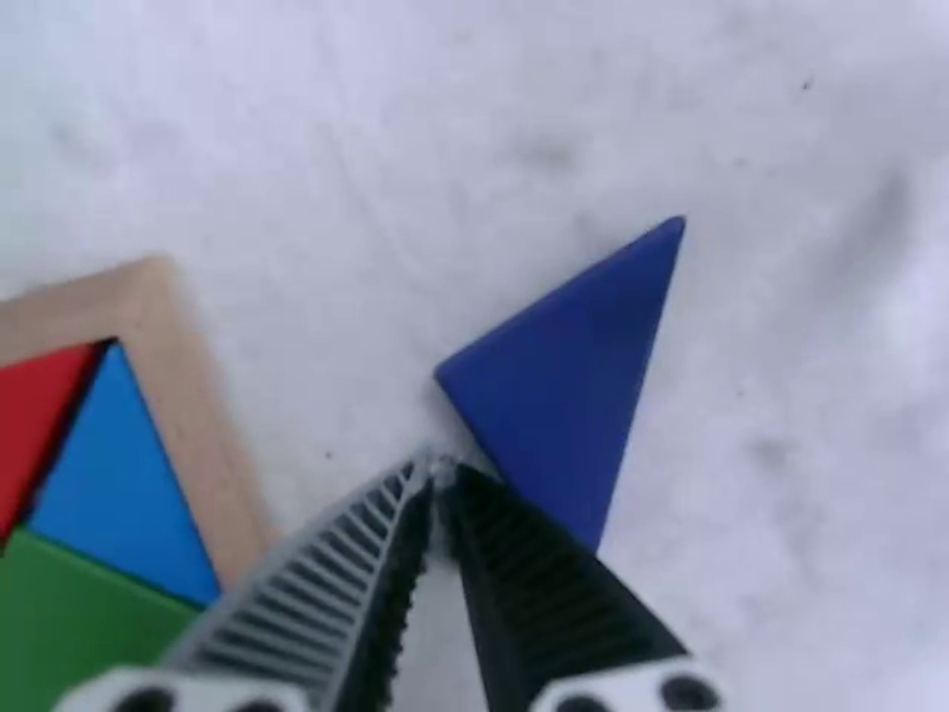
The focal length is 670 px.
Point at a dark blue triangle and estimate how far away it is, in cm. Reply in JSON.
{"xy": [571, 371], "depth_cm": 10.8}
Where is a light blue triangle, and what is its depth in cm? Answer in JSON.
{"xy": [111, 481], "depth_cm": 10.5}
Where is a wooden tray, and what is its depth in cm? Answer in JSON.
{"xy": [178, 384], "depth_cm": 10.4}
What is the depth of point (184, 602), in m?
0.109
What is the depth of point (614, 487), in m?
0.118
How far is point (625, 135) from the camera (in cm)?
10.8
